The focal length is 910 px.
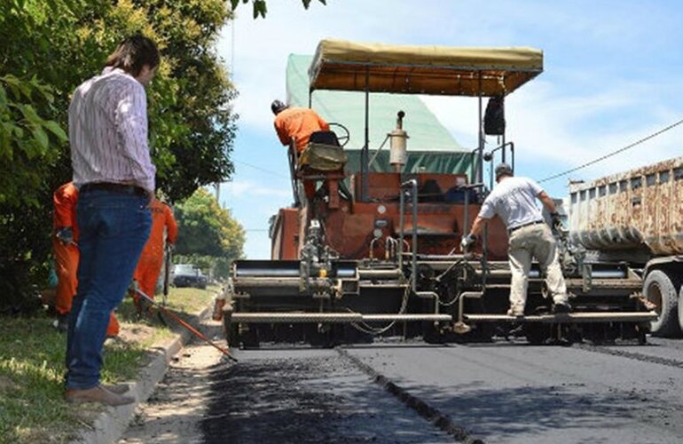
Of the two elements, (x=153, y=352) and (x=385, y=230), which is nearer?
(x=153, y=352)

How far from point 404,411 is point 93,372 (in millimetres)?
1751

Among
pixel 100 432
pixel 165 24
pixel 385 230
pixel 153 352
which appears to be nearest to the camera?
pixel 100 432

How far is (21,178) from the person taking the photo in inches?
325

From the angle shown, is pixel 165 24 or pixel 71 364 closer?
pixel 71 364

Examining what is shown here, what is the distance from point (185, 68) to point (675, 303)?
8.39 metres

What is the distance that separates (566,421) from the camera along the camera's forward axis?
4676 mm

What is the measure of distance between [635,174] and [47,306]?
28.0ft

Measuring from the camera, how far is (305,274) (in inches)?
328

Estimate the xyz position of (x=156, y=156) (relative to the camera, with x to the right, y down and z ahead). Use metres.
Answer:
(-1.81, -0.64, 8.95)

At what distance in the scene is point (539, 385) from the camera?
6031 millimetres

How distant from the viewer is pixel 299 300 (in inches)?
340

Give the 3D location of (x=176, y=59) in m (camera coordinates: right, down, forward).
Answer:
(-2.64, -2.58, 14.55)

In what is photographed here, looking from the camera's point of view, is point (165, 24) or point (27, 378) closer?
point (27, 378)

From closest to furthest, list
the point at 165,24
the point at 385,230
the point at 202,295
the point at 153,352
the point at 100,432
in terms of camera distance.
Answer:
the point at 100,432 < the point at 153,352 < the point at 385,230 < the point at 165,24 < the point at 202,295

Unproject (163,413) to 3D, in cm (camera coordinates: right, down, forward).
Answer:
(-110, 118, 564)

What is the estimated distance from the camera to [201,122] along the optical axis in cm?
1488

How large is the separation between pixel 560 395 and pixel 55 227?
4650 millimetres

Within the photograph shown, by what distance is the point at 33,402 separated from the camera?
453 centimetres

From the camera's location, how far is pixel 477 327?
926cm

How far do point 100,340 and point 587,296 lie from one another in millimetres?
6133

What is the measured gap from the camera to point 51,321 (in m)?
10.4

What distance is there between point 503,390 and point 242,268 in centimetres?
343
